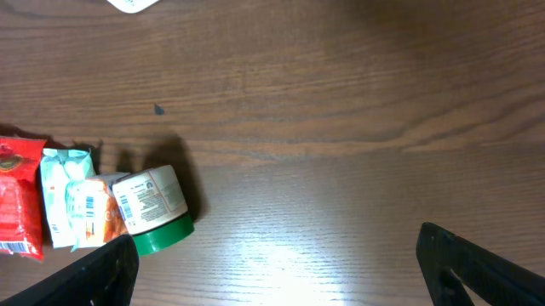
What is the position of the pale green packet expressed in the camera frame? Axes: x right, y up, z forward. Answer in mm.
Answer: (-252, -16, 340)
